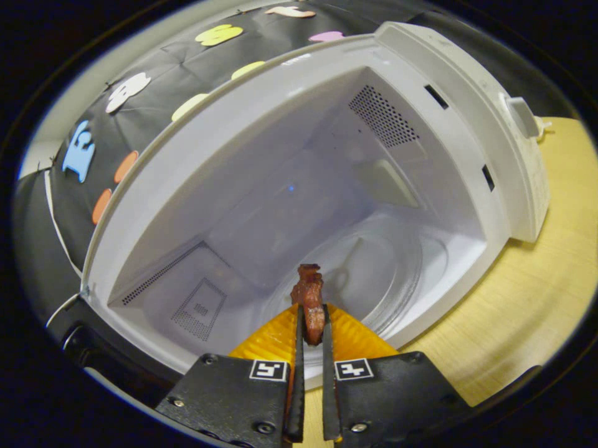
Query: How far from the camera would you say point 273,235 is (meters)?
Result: 0.389
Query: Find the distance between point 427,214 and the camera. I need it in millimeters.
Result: 177
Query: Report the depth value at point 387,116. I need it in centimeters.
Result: 11.7
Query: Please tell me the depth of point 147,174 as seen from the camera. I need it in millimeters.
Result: 87
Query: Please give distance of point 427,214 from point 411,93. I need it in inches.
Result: 5.5
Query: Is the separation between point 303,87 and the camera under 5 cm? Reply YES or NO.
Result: NO
